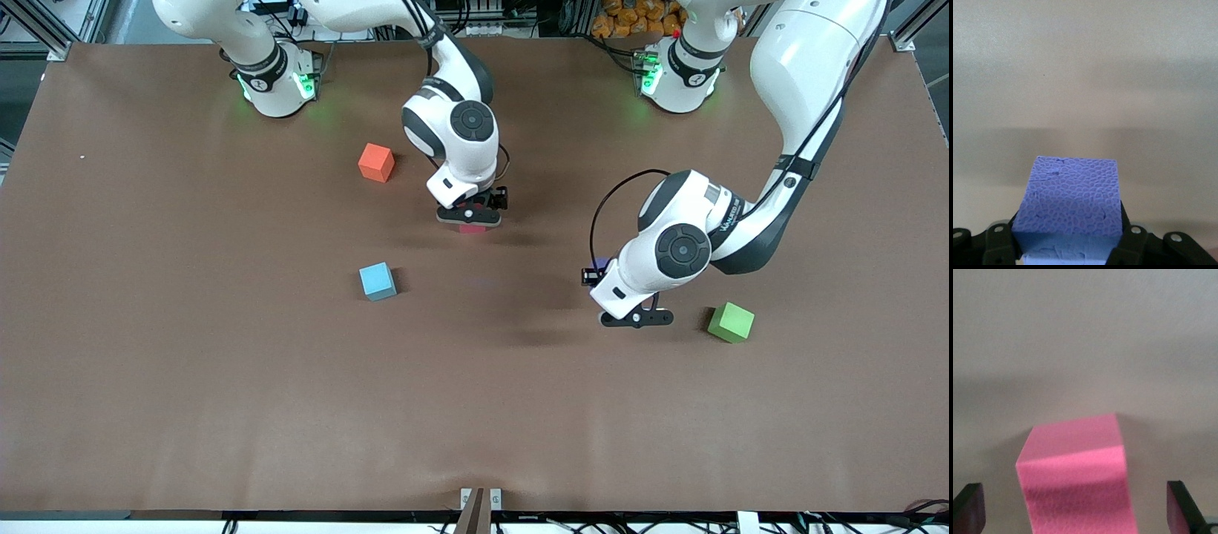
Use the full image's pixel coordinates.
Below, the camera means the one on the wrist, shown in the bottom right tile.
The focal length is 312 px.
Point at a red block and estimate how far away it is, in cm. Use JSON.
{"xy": [1075, 495], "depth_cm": 15.7}
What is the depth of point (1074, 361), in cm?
21.5
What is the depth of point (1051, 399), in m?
0.220
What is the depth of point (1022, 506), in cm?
23.5
